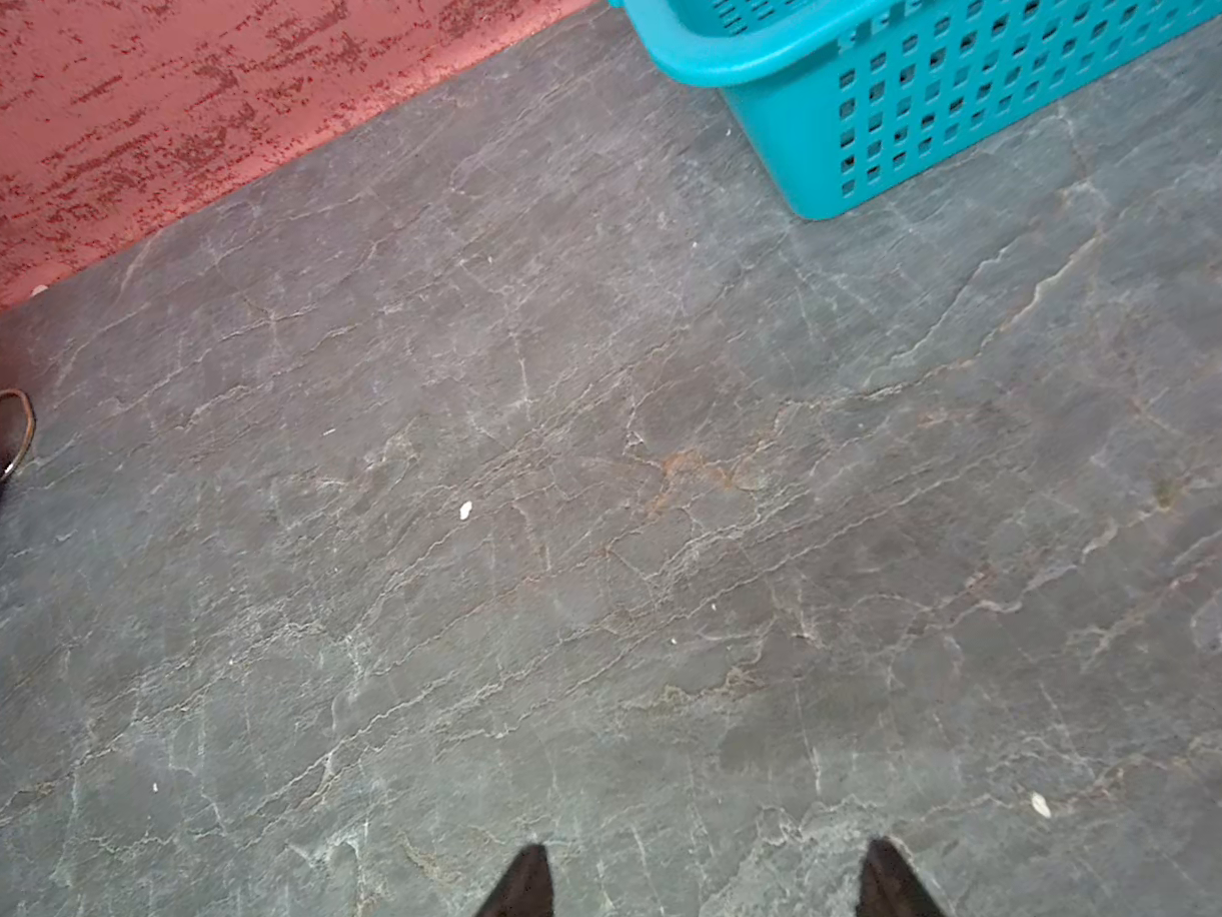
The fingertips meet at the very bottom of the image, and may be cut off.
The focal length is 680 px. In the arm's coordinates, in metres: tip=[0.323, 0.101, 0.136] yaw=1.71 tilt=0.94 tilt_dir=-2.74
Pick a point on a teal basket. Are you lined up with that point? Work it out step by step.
Teal basket: at (930, 28)
Where the gripper would land if lowered straight down: (831, 858)
Offset right in the picture ≈ 0.062 m
Offset up in the picture ≈ 0.216 m
Picture right, in the arm's axes = (cos(yaw), sin(yaw)) = (cos(1.71), sin(1.71)) = (-0.139, 0.990)
Picture up, in the arm's axes = (-sin(yaw), cos(yaw)) = (-0.990, -0.139)
Move = offset right * picture right + offset up * picture up = 0.062 * (-0.139, 0.990) + 0.216 * (-0.990, -0.139) = (-0.222, 0.031) m
Target = tip + move = (0.323, 0.101) + (-0.222, 0.031) = (0.101, 0.132) m
Distance to move = sqrt((-0.222)^2 + 0.031^2) = 0.224 m
Lined up (within 0.02 m)? 0.224 >= 0.02, so no
